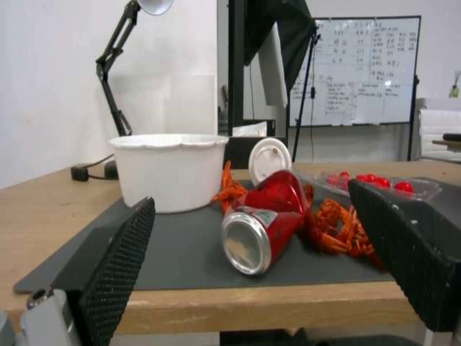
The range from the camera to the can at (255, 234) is 20.6 centimeters.
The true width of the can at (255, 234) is 6.5 centimeters.
